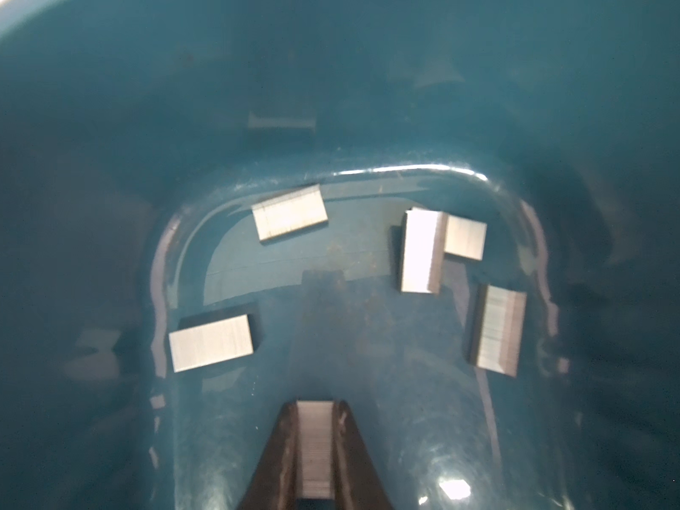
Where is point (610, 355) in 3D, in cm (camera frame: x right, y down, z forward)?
(8.0, 2.8, 9.3)

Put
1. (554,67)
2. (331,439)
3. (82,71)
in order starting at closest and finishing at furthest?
(82,71) → (554,67) → (331,439)

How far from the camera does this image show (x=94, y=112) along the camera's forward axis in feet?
0.188

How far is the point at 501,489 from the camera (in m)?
0.098

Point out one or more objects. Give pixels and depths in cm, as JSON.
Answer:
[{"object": "dark blue tray", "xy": [40, 177], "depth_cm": 5.5}]

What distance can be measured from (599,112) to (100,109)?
4.63 inches

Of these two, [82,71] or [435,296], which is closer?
[82,71]

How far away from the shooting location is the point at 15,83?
45 mm

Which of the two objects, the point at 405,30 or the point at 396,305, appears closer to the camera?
the point at 405,30

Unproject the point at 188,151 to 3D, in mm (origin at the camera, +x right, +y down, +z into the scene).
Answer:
(-46, -29, 83)

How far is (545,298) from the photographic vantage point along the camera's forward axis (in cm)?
10.4

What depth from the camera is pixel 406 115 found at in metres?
0.088

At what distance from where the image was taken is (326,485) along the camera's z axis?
0.090 meters

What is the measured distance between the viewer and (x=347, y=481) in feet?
0.205

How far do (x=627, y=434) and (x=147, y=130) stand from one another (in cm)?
15.4

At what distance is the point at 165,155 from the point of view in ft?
0.258

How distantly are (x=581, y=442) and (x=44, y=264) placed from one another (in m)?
0.160

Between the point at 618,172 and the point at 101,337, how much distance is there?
0.146 meters
